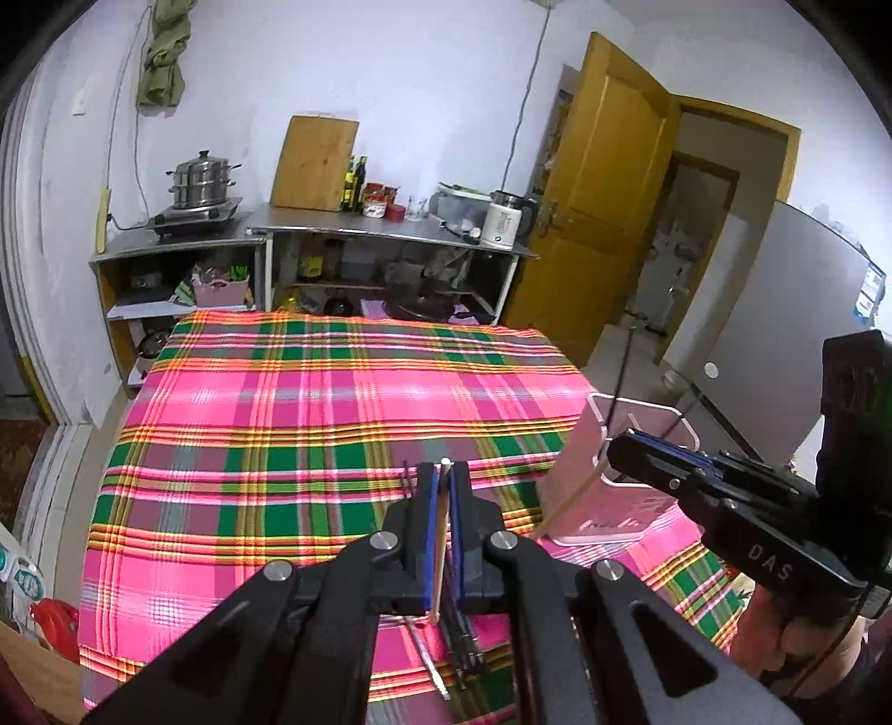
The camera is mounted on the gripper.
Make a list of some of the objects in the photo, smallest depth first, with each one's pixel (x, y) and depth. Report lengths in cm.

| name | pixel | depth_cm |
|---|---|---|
| pink plastic basket | [608, 510] | 29.9 |
| portable gas stove | [172, 221] | 80.3 |
| pink plastic basket | [218, 293] | 99.4 |
| wooden cutting board | [311, 169] | 119.1 |
| white electric kettle | [510, 218] | 124.6 |
| wooden door | [612, 158] | 127.1 |
| clear plastic container | [454, 207] | 138.7 |

